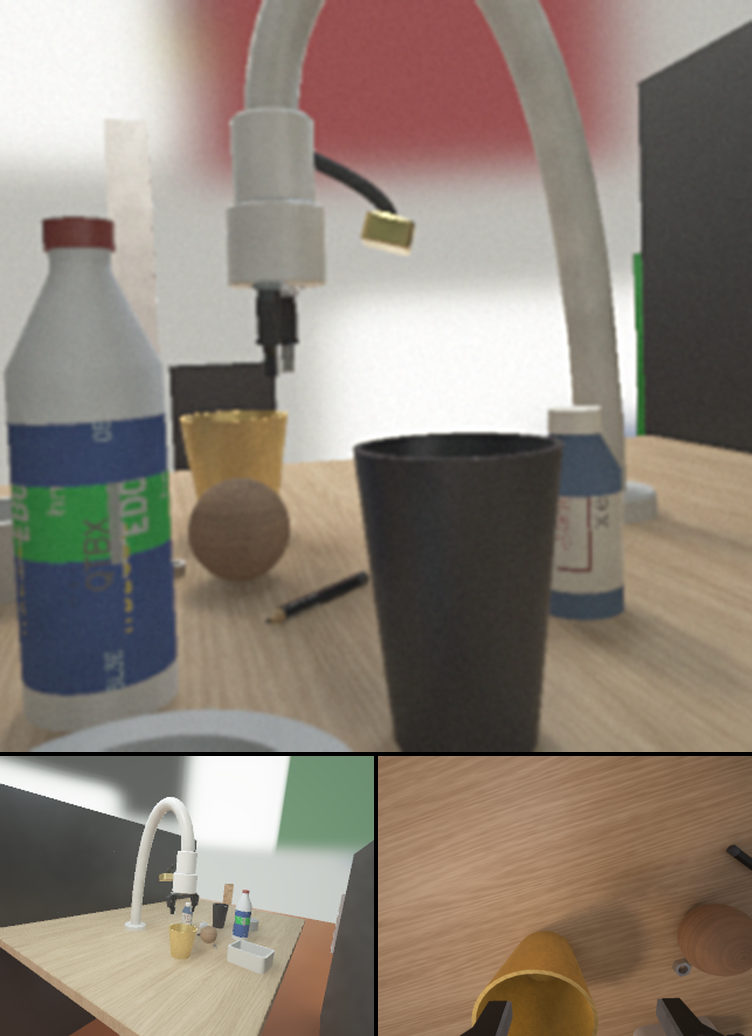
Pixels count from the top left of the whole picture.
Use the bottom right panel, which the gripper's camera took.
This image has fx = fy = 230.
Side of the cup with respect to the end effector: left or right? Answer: Left.
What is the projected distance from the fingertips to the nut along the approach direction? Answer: Roughly 12.6 centimetres.
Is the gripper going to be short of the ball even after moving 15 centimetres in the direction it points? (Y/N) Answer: N.
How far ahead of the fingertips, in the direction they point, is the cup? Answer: Roughly 10.8 centimetres.
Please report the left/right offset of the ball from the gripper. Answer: 11.5 centimetres right.
